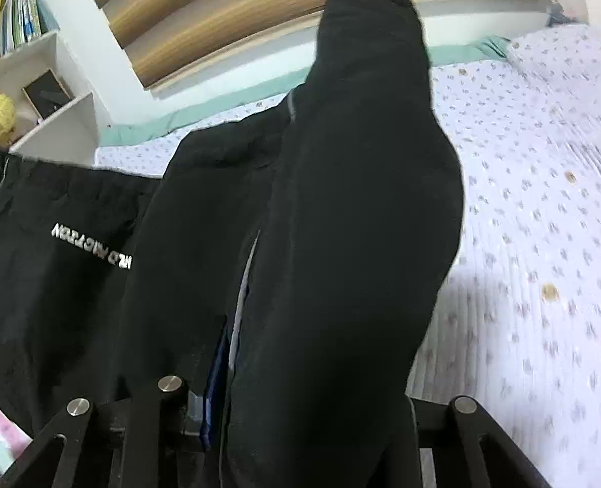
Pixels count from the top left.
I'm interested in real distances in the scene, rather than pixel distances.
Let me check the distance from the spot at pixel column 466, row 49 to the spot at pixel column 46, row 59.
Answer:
164.5 cm
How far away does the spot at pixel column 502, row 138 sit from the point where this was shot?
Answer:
40.6 cm
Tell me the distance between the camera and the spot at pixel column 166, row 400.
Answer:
7.2 cm
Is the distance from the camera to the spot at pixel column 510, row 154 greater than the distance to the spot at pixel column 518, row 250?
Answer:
Yep
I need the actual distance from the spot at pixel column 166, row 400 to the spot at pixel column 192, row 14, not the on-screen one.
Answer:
103.0 cm
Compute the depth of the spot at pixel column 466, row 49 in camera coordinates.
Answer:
58.6 cm
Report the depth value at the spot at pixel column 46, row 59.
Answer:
87.7 cm
